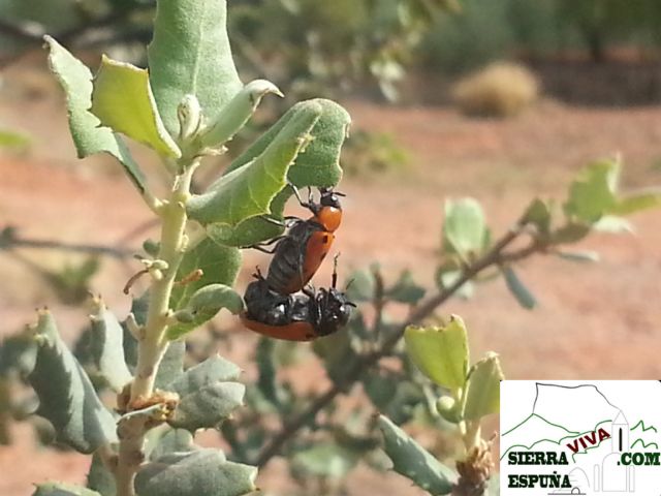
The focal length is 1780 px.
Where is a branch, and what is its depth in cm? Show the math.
Position in the image: (397, 336)
Edge pixels: (256, 460), (523, 233)
Apparent span = sqrt((523 - 256)^2 + (460 - 233)^2) = 350 px
Physical span ≈ 5.1 cm
Depth = focal length * physical span / apparent span = 1780 * 5.1 / 350 = 25.9 cm
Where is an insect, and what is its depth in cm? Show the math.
Position in the image: (294, 311)
Edge pixels: (246, 309), (350, 313)
Apparent span = sqrt((350 - 246)^2 + (313 - 309)^2) = 104 px
Physical span ≈ 1.1 cm
Depth = focal length * physical span / apparent span = 1780 * 1.1 / 104 = 18.8 cm
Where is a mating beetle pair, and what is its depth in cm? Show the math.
Position in the image: (294, 278)
Edge pixels: (282, 338), (324, 188)
Apparent span = sqrt((324 - 282)^2 + (338 - 188)^2) = 156 px
Physical span ≈ 1.6 cm
Depth = focal length * physical span / apparent span = 1780 * 1.6 / 156 = 18.3 cm
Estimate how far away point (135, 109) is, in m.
0.15
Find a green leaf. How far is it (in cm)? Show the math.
Position in the image: (83, 117)
Edge pixels: (45, 36), (140, 191)
Apparent span = sqrt((140 - 45)^2 + (191 - 36)^2) = 182 px
Physical span ≈ 1.6 cm
Depth = focal length * physical span / apparent span = 1780 * 1.6 / 182 = 15.6 cm
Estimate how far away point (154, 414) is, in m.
0.17
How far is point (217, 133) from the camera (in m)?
0.16
